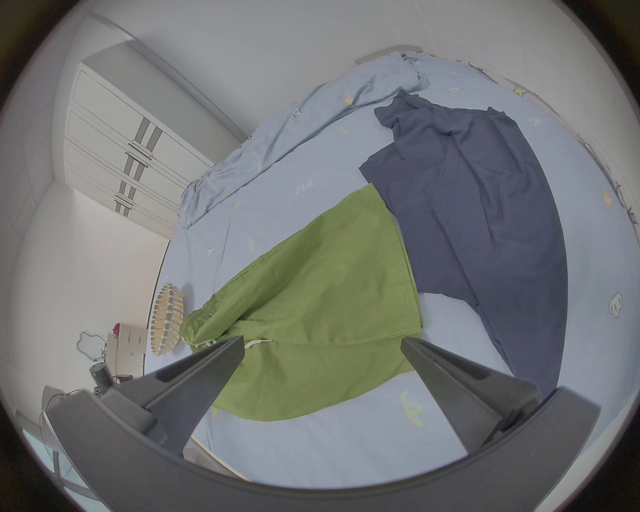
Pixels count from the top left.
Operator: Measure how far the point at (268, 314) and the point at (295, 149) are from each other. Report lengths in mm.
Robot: 523 mm
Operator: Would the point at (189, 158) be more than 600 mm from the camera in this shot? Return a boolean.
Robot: true
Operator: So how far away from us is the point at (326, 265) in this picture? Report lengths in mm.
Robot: 276 mm
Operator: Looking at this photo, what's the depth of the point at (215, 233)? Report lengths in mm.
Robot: 587 mm
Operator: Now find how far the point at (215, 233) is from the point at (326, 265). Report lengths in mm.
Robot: 517 mm
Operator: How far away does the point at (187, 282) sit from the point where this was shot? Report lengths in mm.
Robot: 572 mm
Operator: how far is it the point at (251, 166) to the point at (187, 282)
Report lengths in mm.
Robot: 515 mm
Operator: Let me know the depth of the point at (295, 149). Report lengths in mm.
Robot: 527 mm
